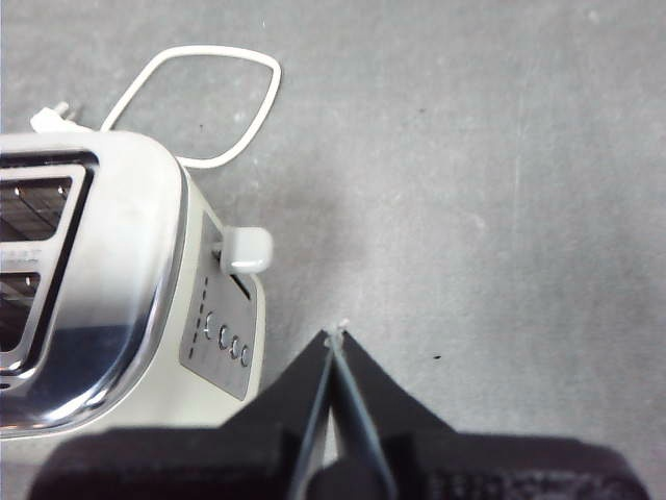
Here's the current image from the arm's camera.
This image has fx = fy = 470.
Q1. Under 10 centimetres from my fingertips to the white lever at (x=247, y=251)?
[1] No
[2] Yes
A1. [1]

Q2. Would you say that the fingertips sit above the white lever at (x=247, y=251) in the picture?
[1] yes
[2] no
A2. [2]

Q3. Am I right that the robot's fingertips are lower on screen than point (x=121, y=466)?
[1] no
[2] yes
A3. [1]

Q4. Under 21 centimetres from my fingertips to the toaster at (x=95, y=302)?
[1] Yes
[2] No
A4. [1]

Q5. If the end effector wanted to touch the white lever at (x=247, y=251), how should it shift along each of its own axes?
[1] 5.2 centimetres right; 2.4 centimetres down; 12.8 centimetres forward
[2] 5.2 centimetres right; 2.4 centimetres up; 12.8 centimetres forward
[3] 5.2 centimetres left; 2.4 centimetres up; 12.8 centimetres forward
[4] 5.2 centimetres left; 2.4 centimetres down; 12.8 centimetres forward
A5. [4]

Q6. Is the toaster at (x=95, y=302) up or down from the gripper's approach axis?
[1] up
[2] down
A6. [2]

